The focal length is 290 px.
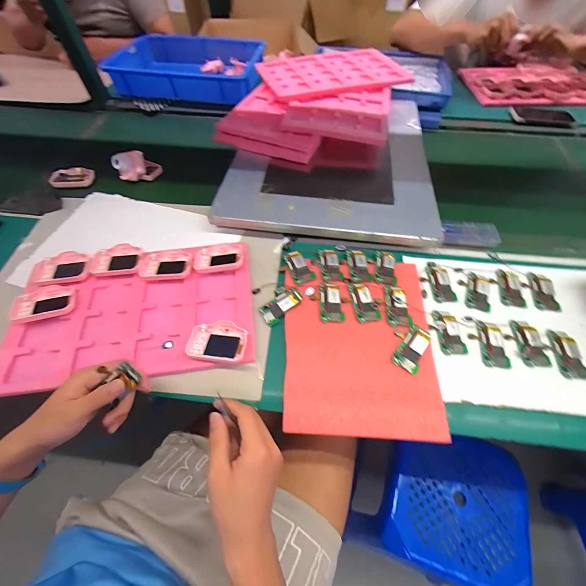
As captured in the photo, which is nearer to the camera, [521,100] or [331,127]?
[331,127]

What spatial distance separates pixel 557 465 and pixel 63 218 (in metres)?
1.449

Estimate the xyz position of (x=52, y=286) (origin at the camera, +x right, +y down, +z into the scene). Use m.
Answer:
(-0.396, -0.011, 0.470)

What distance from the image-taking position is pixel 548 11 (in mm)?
851

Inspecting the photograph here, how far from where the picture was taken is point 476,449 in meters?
0.603

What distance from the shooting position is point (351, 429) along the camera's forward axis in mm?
366

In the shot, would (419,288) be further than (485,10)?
No

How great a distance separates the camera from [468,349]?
16.83 inches

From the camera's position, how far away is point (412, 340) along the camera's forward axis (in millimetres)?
419

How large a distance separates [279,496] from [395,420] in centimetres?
24.5

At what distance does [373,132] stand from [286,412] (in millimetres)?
603

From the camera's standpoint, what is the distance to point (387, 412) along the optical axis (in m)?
0.377

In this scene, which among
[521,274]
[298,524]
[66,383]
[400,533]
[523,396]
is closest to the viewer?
[66,383]

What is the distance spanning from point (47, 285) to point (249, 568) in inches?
19.56

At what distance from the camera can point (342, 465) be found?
0.519 meters

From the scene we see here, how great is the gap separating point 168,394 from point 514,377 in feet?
1.600

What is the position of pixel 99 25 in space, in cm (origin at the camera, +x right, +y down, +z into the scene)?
(-69.1, -95.4, 102.0)

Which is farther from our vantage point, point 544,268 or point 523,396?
point 544,268

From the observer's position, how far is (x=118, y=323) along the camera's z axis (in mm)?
447

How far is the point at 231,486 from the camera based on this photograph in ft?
0.976

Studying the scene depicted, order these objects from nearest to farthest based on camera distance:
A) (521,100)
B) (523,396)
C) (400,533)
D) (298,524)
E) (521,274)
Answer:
(523,396), (298,524), (521,274), (400,533), (521,100)

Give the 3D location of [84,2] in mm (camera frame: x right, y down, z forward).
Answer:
(-672, -934, 919)

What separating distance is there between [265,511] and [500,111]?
1.084 metres
